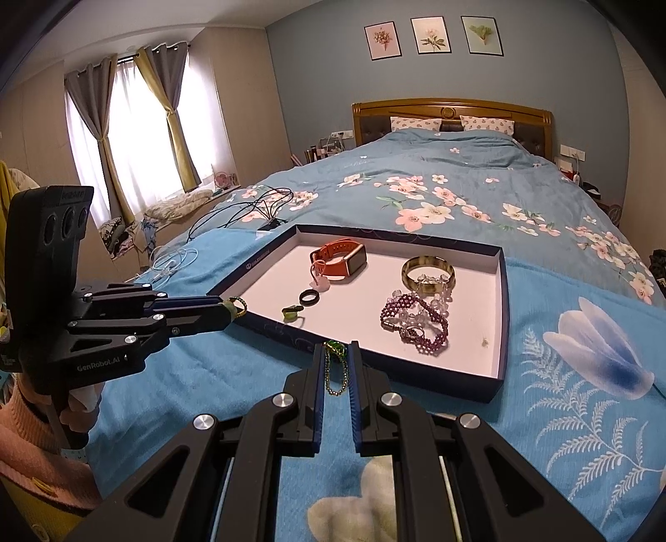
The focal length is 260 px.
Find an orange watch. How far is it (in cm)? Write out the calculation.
Position in the image: (354, 258)
Opposite edges: (315, 267), (365, 250)
Size in pixels = sqrt((365 - 315)**2 + (267 - 250)**2) = 53 px
Actual size ~ 6.4 cm
Distance = focal length * actual size / size in pixels = 260 * 6.4 / 53 = 31.4 cm
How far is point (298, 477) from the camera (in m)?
0.13
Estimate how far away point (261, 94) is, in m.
2.11
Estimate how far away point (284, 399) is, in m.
0.08
